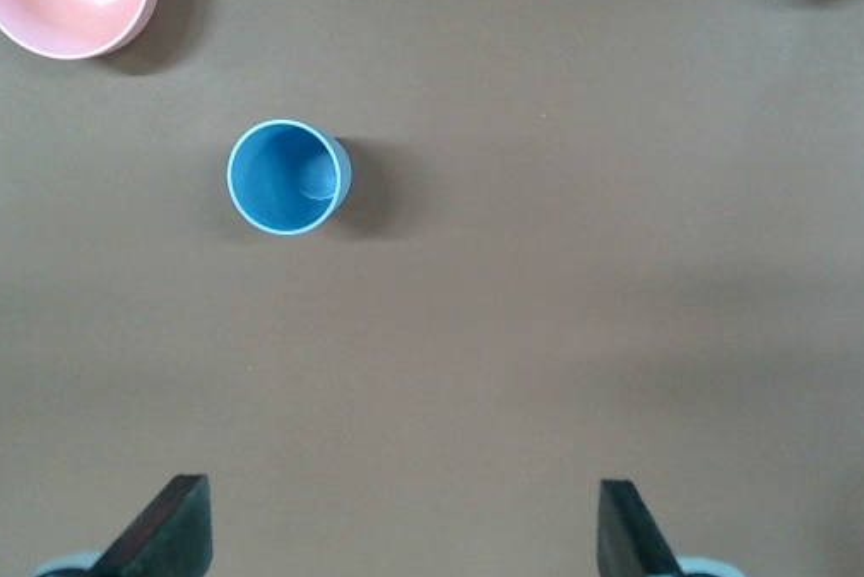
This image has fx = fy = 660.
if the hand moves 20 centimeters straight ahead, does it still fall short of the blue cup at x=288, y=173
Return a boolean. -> true
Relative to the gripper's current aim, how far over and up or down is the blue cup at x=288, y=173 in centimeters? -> 12.3 left and 8.1 up
